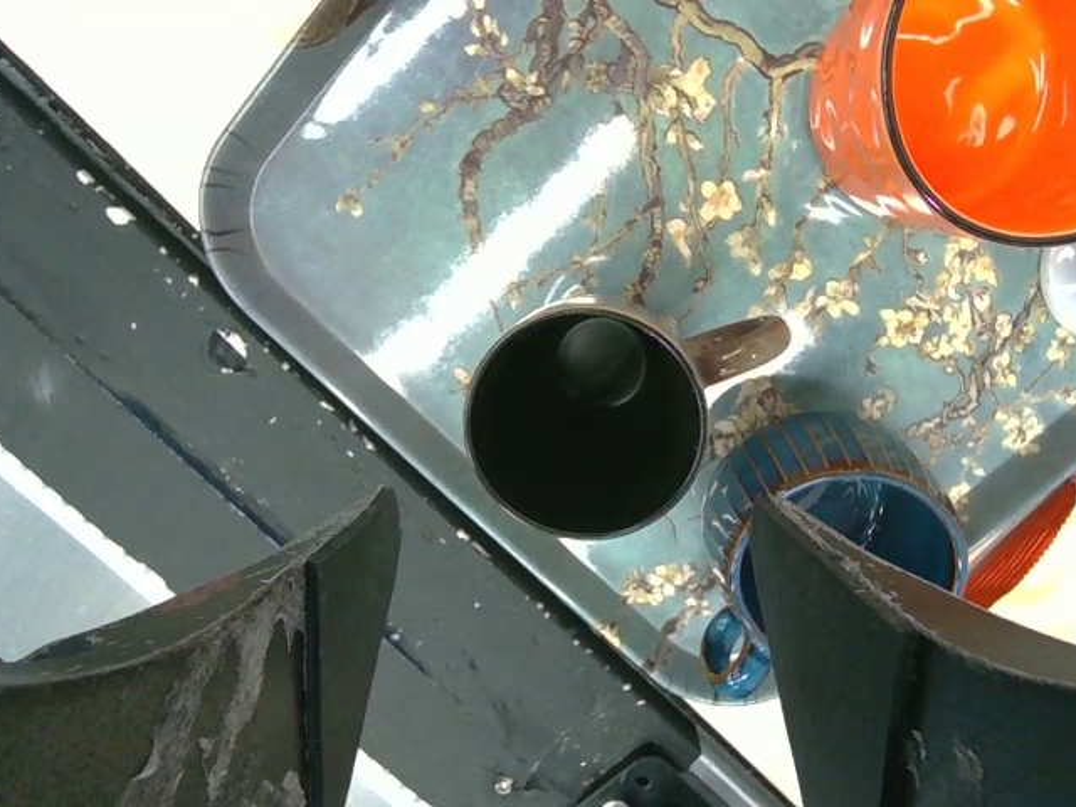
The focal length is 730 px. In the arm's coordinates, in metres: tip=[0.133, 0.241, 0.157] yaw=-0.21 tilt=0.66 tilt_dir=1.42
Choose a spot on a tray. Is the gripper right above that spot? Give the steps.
Tray: pixel (506, 155)
Where the gripper would land: (596, 389)
Offset right in the picture ≈ -0.033 m
Offset up in the picture ≈ 0.085 m
Picture right, in the arm's axes = (cos(yaw), sin(yaw)) = (cos(-0.21), sin(-0.21)) = (0.978, -0.208)
Picture up, in the arm's axes = (-sin(yaw), cos(yaw)) = (0.208, 0.978)
Move = offset right * picture right + offset up * picture up = -0.033 * (0.978, -0.208) + 0.085 * (0.208, 0.978) = (-0.015, 0.090) m
Target = tip + move = (0.133, 0.241) + (-0.015, 0.090) = (0.118, 0.331) m
Distance to move = sqrt((-0.015)^2 + 0.090^2) = 0.091 m
Lined up (within 0.02 m)? 0.091 >= 0.02, so no
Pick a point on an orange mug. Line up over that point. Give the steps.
Orange mug: pixel (1016, 116)
Where the gripper would land: (596, 389)
Offset right in the picture ≈ 0.143 m
Offset up in the picture ≈ 0.098 m
Picture right, in the arm's axes = (cos(yaw), sin(yaw)) = (cos(-0.21), sin(-0.21)) = (0.978, -0.208)
Picture up, in the arm's axes = (-sin(yaw), cos(yaw)) = (0.208, 0.978)
Move = offset right * picture right + offset up * picture up = 0.143 * (0.978, -0.208) + 0.098 * (0.208, 0.978) = (0.160, 0.066) m
Target = tip + move = (0.133, 0.241) + (0.160, 0.066) = (0.293, 0.307) m
Distance to move = sqrt(0.160^2 + 0.066^2) = 0.173 m
Lined up already (within 0.02 m)? 0.173 >= 0.02, so no
